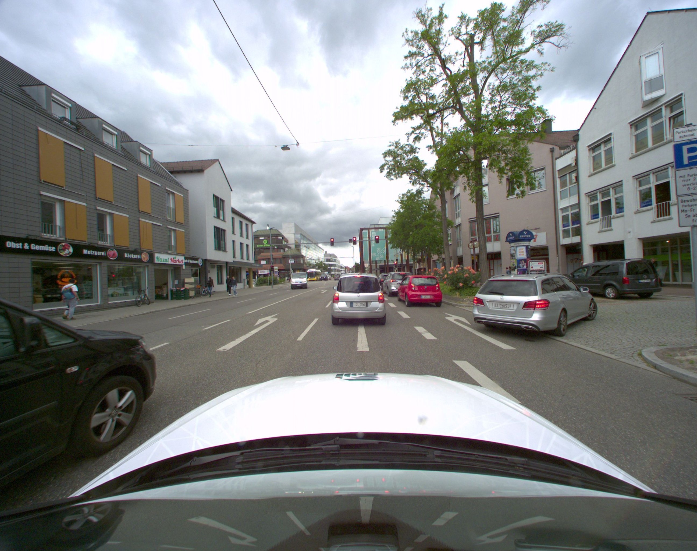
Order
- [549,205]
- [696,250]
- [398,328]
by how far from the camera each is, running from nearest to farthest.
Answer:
[398,328] → [696,250] → [549,205]

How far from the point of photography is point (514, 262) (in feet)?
59.0

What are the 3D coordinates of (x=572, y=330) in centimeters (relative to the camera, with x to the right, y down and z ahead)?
(556, 142, 661)

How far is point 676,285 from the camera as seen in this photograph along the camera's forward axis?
15.8m

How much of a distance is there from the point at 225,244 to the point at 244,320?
72.9 feet

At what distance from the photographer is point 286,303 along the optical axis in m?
13.9

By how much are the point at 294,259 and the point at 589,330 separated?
233 feet

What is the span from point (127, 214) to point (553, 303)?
21.2 metres

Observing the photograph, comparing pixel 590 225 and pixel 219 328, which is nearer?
pixel 219 328

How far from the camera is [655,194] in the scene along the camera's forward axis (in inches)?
634

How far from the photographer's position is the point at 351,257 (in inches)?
2610

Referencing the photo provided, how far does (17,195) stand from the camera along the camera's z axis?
421 inches

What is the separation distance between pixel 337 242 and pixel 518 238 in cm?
2278

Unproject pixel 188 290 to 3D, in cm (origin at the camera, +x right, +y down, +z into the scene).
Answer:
(-1282, 126, 2032)

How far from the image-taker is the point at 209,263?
29.5 meters

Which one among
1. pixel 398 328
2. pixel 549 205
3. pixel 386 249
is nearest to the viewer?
pixel 398 328

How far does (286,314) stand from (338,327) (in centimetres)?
317

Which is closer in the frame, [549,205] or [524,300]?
[524,300]

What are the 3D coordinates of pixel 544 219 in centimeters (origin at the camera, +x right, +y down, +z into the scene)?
(1793, -505, 2444)

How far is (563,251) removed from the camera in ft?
77.1

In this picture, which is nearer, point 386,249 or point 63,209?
point 63,209

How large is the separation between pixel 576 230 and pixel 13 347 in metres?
30.6

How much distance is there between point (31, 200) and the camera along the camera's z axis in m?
11.1
